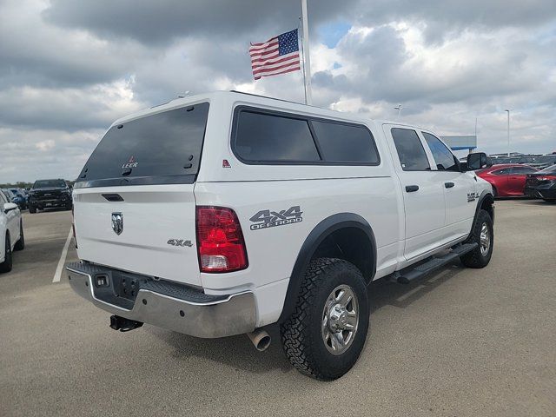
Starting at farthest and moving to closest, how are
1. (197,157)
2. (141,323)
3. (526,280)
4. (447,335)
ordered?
(526,280), (447,335), (141,323), (197,157)

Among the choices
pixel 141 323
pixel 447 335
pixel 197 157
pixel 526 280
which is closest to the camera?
pixel 197 157

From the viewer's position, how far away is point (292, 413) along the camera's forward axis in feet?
8.47

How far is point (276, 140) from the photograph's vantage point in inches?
113

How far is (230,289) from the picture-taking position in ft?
7.68

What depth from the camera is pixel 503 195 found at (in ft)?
52.3

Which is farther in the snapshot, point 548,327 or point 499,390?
point 548,327

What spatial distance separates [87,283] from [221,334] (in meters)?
1.34

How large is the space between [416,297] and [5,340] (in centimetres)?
429

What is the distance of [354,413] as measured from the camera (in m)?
2.54

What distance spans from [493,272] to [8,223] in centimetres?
801

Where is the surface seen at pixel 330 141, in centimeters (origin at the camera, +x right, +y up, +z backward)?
(44, 56, -339)

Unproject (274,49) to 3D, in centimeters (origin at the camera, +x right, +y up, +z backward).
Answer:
(-9, 481, -1233)

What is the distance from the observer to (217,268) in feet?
7.58

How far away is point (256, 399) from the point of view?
276cm

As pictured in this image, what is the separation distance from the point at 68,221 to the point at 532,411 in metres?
16.0

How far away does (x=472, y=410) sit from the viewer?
2523mm

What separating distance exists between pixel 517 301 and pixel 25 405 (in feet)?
15.0

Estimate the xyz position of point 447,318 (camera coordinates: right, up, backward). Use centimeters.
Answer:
(165, -107, -397)

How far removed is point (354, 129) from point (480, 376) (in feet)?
7.27

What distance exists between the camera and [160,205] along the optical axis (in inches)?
99.4

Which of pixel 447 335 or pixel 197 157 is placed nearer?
pixel 197 157

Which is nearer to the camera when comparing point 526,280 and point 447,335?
point 447,335
